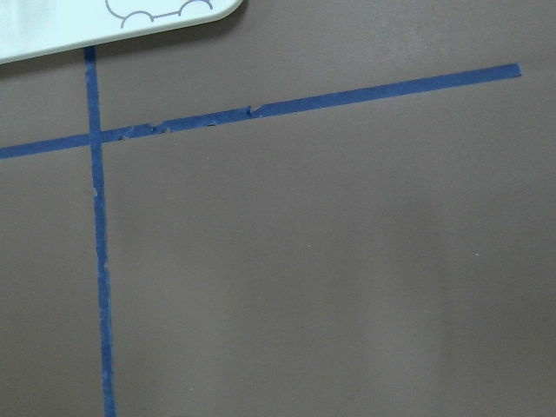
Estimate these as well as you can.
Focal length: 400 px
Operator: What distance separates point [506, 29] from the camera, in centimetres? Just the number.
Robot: 28.6
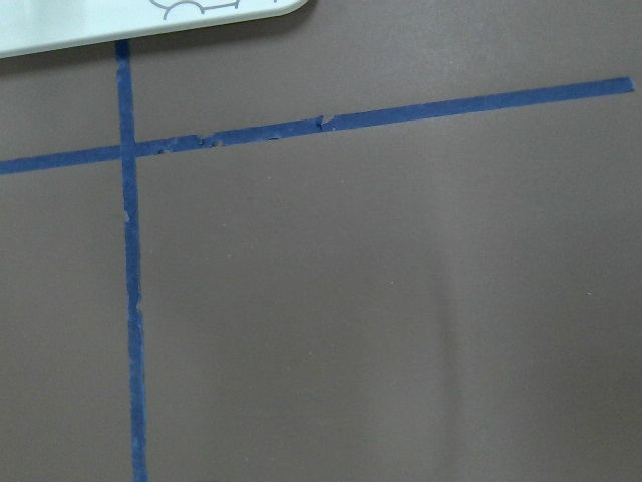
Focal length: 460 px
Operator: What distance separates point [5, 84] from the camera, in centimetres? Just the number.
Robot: 32.5
